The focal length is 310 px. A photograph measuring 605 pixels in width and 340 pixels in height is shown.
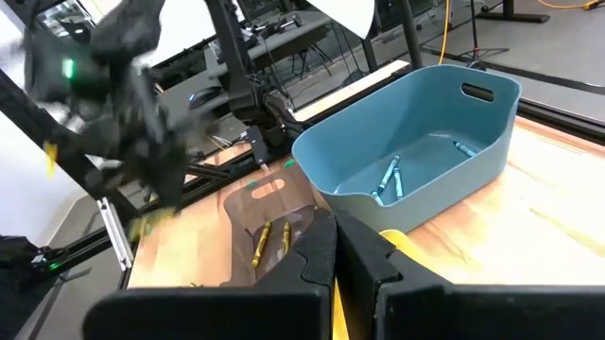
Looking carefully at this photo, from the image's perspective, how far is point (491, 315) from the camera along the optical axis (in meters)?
0.04

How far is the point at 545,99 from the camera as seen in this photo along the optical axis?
1.74m

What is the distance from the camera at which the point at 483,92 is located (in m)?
0.42

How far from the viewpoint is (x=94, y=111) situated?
349 mm

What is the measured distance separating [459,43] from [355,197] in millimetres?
2889

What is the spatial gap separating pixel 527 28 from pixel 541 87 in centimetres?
100.9

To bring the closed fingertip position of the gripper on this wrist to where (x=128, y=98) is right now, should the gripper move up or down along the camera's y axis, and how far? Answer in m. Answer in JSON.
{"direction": "up", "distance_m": 0.106}

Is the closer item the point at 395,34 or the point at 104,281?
the point at 104,281

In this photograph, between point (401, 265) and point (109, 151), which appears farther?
point (109, 151)

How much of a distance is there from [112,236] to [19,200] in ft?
9.07

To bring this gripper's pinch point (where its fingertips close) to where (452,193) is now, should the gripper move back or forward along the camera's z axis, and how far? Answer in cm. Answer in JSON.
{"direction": "forward", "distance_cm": 26.6}

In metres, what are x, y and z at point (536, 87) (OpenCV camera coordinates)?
(1.384, -0.507, 1.854)

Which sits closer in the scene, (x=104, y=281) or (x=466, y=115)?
(x=466, y=115)

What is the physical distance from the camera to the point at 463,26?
291.2 centimetres

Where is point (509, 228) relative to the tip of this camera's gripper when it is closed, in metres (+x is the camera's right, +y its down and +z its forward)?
(0.221, 0.048, 0.242)

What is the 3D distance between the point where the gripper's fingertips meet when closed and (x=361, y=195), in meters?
0.22

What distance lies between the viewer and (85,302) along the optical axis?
194.8 cm

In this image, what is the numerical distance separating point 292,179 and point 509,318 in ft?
1.55

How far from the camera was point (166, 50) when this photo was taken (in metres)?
2.81

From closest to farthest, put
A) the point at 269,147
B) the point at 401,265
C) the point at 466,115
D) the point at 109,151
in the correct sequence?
the point at 401,265
the point at 109,151
the point at 466,115
the point at 269,147

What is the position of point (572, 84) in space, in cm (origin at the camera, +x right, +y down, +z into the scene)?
(151.2, -49.5, 175.0)

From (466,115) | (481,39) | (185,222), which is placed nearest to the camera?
(466,115)

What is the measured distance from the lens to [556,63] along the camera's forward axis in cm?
196.3

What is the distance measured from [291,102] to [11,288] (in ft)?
8.65

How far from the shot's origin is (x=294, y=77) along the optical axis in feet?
11.71

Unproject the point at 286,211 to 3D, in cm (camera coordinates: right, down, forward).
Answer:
(-3.8, 6.9, 52.6)

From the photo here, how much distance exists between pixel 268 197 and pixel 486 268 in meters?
0.32
